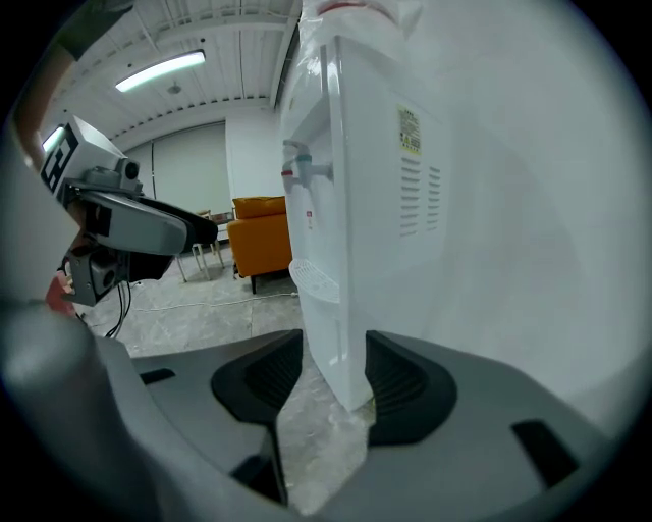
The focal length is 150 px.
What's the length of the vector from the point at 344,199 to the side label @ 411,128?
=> Approximately 15.9 cm.
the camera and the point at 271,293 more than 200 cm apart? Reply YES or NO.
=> NO.
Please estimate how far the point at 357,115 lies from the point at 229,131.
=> Approximately 368.5 cm.
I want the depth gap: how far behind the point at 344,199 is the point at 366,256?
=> Approximately 3.0 cm.
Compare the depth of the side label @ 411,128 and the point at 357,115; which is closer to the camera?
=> The point at 357,115.
